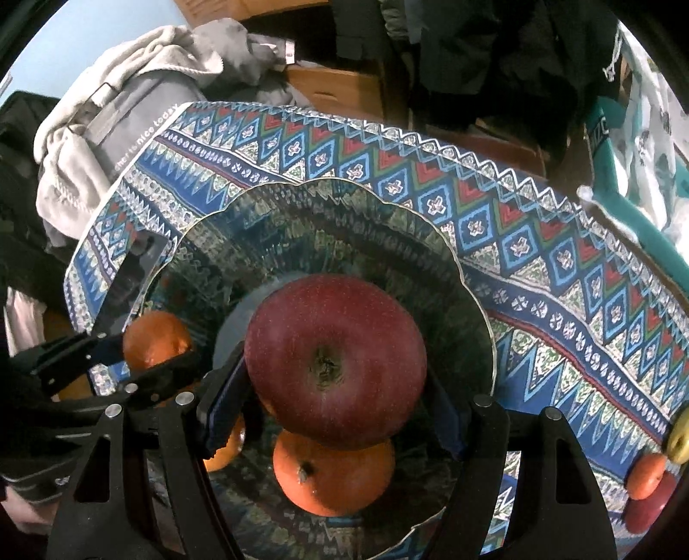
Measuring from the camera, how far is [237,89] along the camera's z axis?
53.9 centimetres

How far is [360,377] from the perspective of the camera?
7.6 cm

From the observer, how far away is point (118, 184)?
315mm

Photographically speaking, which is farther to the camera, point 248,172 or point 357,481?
point 248,172

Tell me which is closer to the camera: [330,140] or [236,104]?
[330,140]

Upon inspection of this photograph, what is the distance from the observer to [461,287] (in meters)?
0.12

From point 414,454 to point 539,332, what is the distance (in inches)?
3.96

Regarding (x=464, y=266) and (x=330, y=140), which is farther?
(x=330, y=140)

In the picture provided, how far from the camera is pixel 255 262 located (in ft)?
0.72

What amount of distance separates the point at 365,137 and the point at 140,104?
40.8 cm

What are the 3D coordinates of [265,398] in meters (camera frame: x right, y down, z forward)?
(-0.023, 0.041, 0.083)

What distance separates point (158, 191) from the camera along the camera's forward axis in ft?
0.96

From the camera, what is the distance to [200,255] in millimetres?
205

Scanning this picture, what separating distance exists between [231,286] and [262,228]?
0.187 feet

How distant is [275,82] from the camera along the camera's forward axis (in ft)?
2.01

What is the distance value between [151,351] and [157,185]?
0.28 meters

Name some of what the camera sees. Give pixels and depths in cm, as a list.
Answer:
- red apple (336, 358): 7.8 cm

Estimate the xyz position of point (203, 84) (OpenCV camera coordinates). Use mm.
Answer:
(-249, -373, 364)
